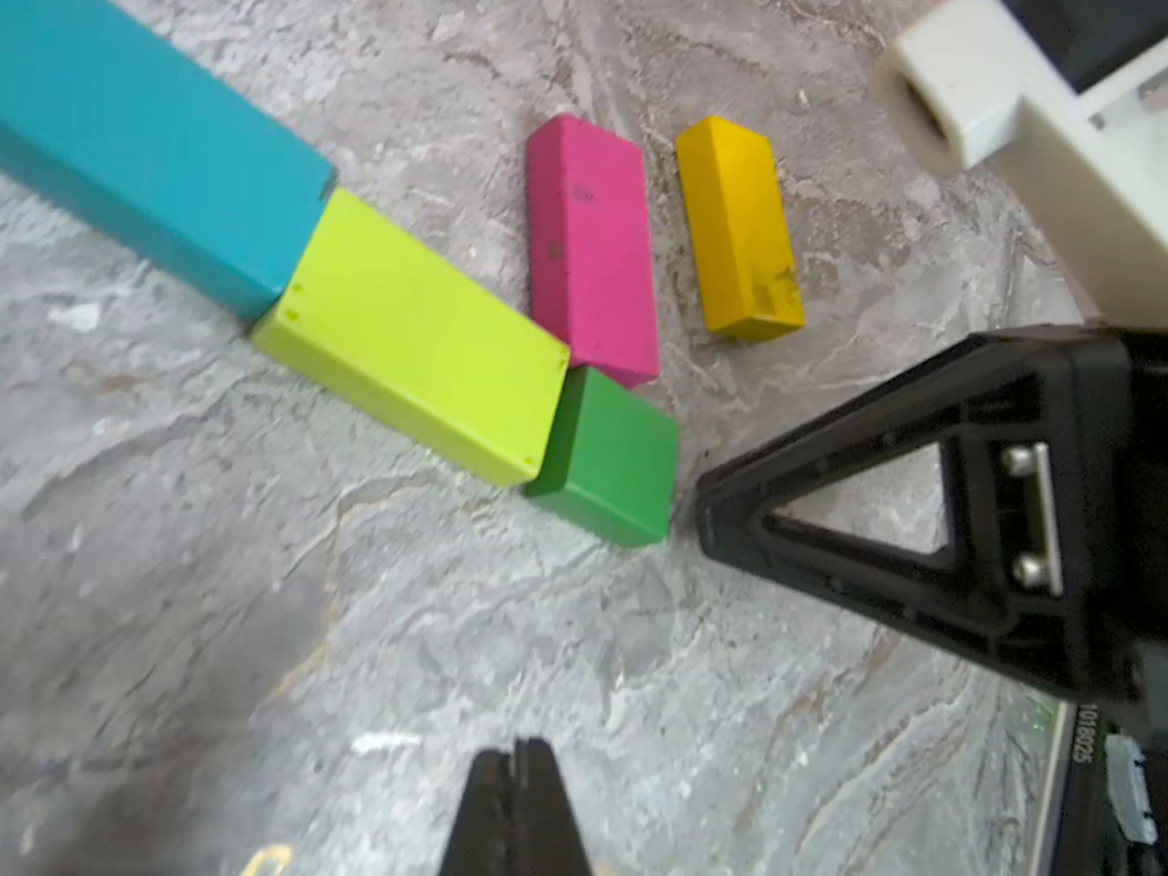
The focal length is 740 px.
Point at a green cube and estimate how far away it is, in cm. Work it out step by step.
Position in the image: (609, 456)
Endpoints: (587, 530), (639, 396)
Size in pixels = √((639 - 587)² + (530 - 396)²) = 144 px
Physical size ≈ 3.0 cm
Distance = focal length · physical size / size in pixels = 740 · 3.0 / 144 = 15.4 cm
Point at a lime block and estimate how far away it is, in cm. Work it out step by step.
Position in the image: (413, 335)
Endpoints: (297, 267), (552, 419)
Size in pixels = √((552 - 297)² + (419 - 267)²) = 297 px
Physical size ≈ 5.8 cm
Distance = focal length · physical size / size in pixels = 740 · 5.8 / 297 = 14.5 cm
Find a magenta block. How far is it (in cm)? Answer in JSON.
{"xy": [589, 249], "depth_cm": 17.5}
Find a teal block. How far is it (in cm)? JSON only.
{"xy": [113, 123], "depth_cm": 11.6}
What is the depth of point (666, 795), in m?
0.17
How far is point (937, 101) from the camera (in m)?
0.15
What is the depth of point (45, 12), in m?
0.11
